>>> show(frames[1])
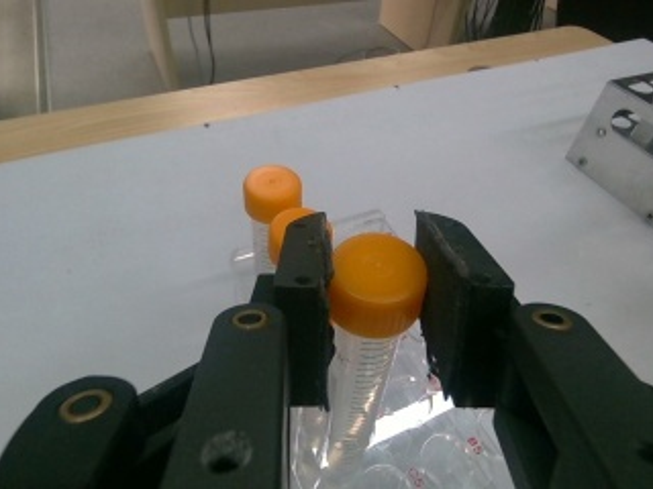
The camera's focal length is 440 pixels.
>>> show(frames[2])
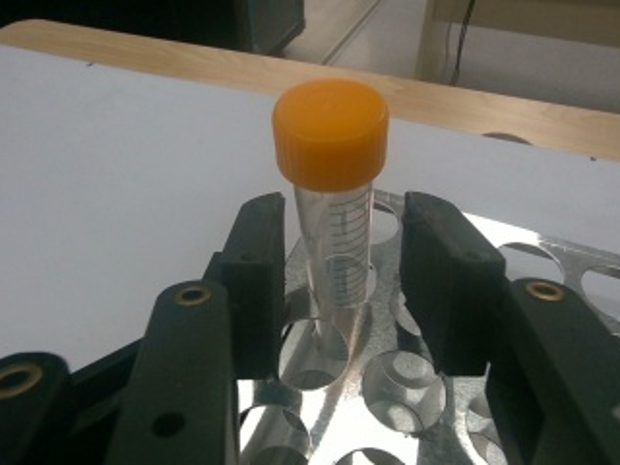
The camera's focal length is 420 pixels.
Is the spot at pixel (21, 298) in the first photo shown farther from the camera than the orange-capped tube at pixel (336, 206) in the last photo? Yes
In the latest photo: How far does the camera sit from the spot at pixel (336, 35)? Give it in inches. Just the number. 80.9
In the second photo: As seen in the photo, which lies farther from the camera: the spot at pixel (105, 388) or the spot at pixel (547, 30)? spot at pixel (547, 30)
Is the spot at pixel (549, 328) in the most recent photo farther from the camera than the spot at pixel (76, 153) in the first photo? No
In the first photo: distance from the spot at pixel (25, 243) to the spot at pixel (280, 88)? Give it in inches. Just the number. 11.6
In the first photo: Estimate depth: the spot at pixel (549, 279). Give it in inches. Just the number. 11.6
